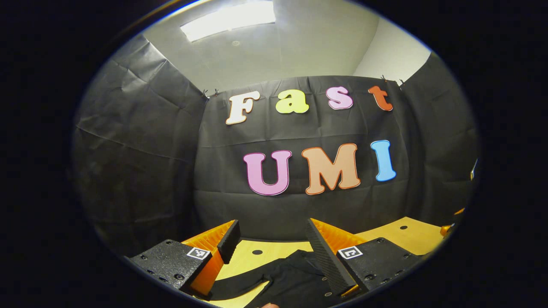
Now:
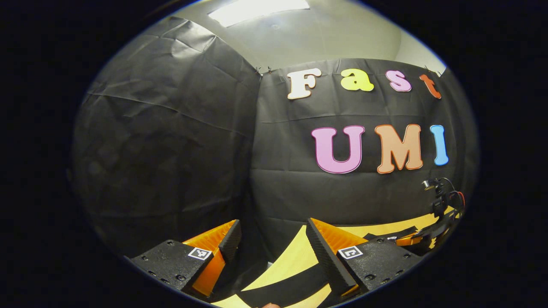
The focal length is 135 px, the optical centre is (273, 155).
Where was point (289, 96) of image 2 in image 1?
[227, 121]
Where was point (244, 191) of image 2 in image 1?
[187, 211]
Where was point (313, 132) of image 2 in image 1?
[245, 158]
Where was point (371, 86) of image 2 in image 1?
[306, 107]
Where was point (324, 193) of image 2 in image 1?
[255, 213]
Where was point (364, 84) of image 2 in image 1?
[298, 106]
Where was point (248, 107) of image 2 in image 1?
[189, 133]
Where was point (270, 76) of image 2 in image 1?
[215, 99]
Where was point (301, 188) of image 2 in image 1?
[234, 208]
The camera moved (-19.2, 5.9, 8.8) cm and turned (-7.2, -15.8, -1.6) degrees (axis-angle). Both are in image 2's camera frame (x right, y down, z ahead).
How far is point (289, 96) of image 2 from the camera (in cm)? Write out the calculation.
In image 1: (227, 121)
Lens distortion: too large to triangulate
Depth by eye ≈ 91.8 cm
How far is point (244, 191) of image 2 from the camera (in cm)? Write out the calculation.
In image 1: (187, 211)
Lens distortion: too large to triangulate
Depth by eye ≈ 80.4 cm
